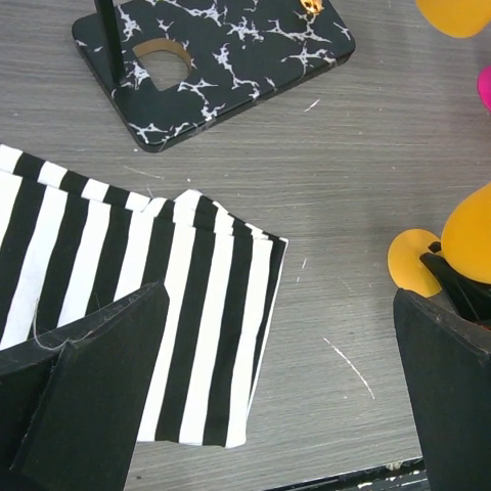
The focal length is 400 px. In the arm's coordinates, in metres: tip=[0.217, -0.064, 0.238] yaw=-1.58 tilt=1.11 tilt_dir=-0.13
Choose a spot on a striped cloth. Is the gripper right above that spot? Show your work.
Striped cloth: pixel (56, 242)
Going straight down, the gripper lands at: (219, 316)
Offset right in the image ≈ -0.140 m
Offset up in the image ≈ 0.058 m
Image right, in the arm's axes = (cos(yaw), sin(yaw)) = (cos(-1.58), sin(-1.58)) = (-0.009, -1.000)
Image up, in the arm's axes = (-sin(yaw), cos(yaw)) = (1.000, -0.009)
Move = offset right · image right + offset up · image up = -0.140 · (-0.009, -1.000) + 0.058 · (1.000, -0.009) = (0.059, 0.139) m
New position = tip + move = (0.217, -0.064) + (0.059, 0.139) = (0.276, 0.075) m
Length of the move = √(0.059² + 0.139²) = 0.151 m
Lined up (within 0.02 m)? 0.151 ≥ 0.02, so no
